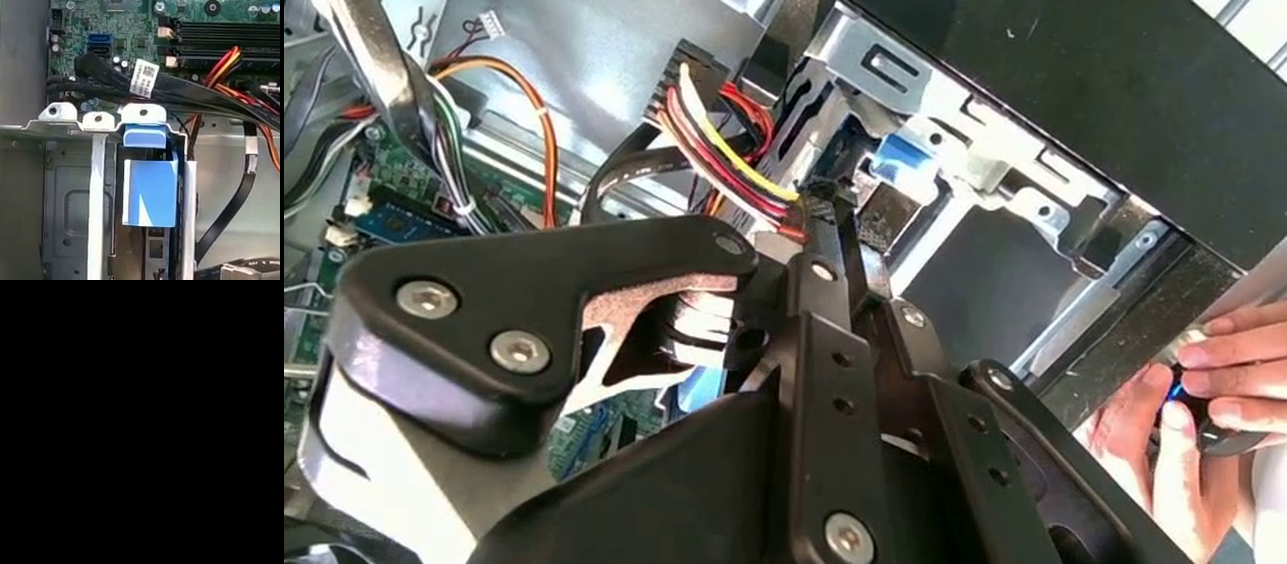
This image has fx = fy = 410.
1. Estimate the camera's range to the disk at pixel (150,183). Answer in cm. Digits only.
15.9
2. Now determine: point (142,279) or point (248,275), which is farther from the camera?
point (142,279)
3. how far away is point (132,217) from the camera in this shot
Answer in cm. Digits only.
15.9
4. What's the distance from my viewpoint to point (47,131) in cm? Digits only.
19.0
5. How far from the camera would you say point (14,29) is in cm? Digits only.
21.8
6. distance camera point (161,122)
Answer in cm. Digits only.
15.8
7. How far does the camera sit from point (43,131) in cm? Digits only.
18.7
